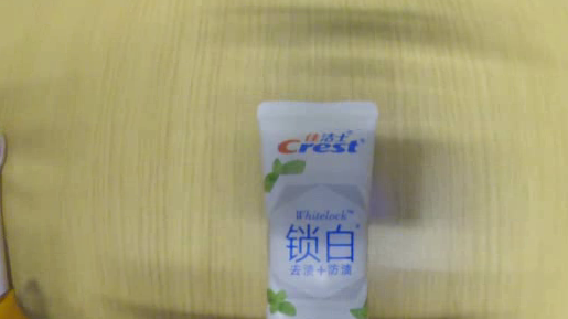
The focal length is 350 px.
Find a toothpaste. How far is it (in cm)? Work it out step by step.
Position in the image: (318, 252)
Opposite edges: (267, 277), (367, 278)
Apparent span = √((367 − 267)² + (278 − 277)²) = 100 px
Real span ≈ 3.3 cm
Distance = focal length × real span ÷ apparent span = 350 × 3.3 ÷ 100 = 11.6 cm
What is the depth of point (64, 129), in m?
0.153
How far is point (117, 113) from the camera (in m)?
0.152
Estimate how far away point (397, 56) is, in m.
0.150
